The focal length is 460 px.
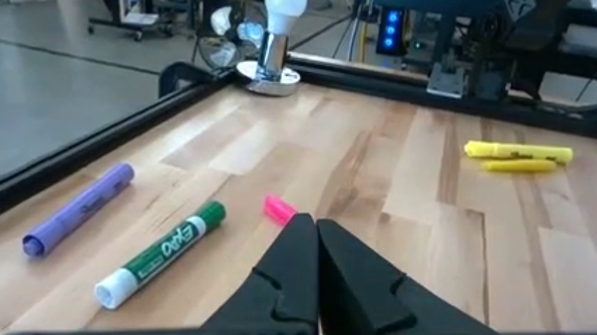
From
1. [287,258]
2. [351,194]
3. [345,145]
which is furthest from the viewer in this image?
[345,145]

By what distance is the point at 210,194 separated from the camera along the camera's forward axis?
394 mm

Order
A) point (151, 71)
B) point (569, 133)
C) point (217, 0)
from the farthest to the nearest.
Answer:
point (217, 0)
point (151, 71)
point (569, 133)

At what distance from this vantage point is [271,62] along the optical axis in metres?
0.65

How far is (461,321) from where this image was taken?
0.205 feet

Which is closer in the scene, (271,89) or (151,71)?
(271,89)

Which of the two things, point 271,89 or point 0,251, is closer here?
point 0,251

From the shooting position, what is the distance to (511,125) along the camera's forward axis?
623 mm

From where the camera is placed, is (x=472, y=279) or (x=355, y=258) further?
(x=472, y=279)

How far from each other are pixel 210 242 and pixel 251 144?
180mm

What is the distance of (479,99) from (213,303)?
513 mm

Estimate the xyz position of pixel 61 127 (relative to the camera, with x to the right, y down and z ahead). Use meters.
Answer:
(-1.196, -0.202, 2.232)

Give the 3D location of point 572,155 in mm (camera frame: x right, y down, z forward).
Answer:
(306, -14, 521)

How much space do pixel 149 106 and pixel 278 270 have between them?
0.48 meters

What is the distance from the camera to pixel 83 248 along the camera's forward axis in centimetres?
31.3

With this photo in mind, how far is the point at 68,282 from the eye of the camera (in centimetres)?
28.3

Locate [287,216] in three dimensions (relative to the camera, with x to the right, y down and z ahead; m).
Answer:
(-0.009, 0.038, 0.363)

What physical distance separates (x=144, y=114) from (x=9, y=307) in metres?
0.27

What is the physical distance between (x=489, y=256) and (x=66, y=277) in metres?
0.30

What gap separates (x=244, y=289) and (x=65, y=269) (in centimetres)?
27.0

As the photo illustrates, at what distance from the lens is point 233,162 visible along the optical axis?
1.474ft

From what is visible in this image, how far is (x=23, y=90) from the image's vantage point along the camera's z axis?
8.603 feet

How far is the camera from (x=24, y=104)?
8.004 ft
